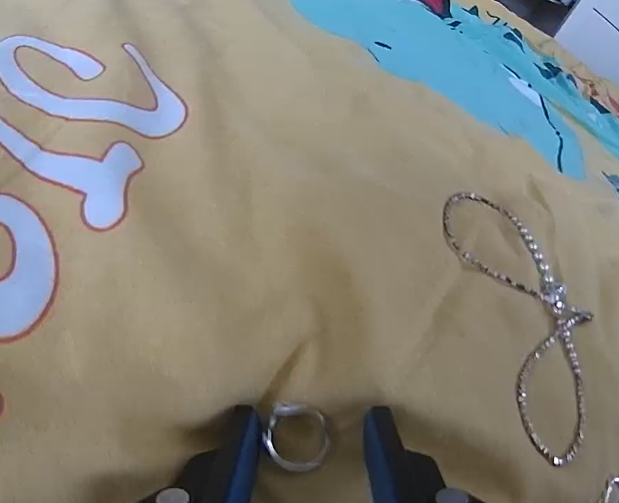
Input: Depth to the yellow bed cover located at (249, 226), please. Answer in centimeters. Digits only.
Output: 14.2
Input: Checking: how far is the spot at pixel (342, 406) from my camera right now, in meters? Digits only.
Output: 0.114
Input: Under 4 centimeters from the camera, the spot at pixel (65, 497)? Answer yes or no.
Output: no
